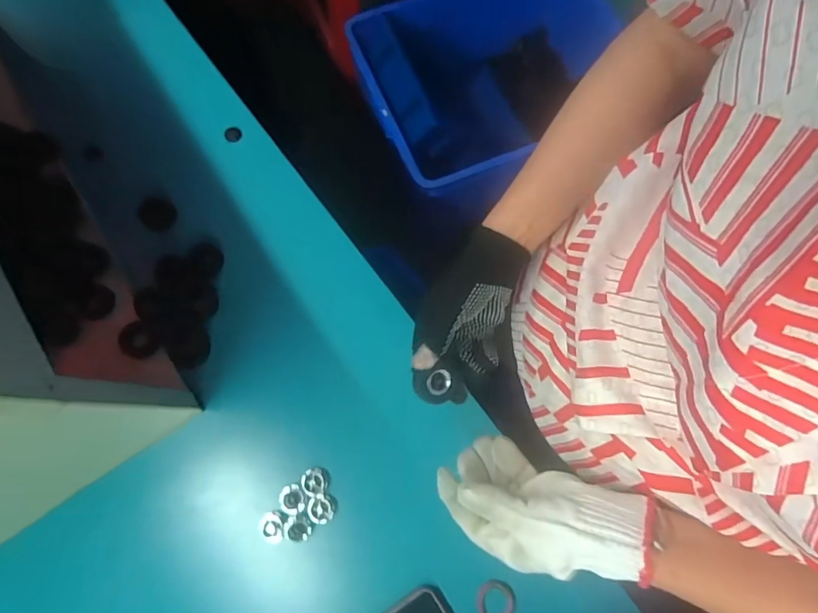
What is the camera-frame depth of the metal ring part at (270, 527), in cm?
47.5
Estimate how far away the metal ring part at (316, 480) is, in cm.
48.7
